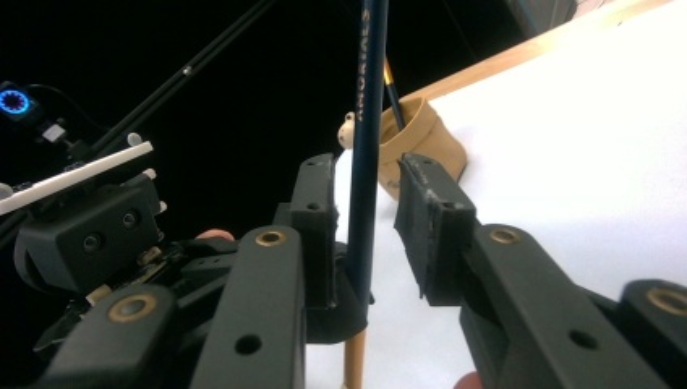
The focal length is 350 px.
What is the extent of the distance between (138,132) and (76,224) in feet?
3.313

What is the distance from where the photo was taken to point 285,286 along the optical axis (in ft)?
0.197

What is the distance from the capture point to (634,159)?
0.684 ft

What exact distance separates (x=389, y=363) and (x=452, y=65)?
130.1cm

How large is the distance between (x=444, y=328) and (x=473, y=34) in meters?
1.359

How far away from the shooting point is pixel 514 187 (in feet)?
0.863

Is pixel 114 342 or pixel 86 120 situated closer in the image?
pixel 114 342

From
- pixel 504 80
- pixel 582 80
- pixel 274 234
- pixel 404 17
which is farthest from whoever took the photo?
pixel 404 17

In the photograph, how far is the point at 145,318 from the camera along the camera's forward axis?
0.174ft

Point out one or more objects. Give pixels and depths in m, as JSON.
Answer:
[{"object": "paintbrush", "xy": [365, 122], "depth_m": 0.083}]

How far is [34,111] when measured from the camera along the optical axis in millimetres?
861

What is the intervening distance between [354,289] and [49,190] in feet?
0.460

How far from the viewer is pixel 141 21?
3.251 ft

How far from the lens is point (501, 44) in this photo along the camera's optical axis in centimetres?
136.3

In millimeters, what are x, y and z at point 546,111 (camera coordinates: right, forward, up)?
(174, 298, 71)

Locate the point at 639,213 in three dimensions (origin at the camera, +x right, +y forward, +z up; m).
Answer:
(0.157, 0.185, -0.010)

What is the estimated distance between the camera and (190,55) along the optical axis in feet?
3.461

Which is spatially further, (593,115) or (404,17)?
(404,17)
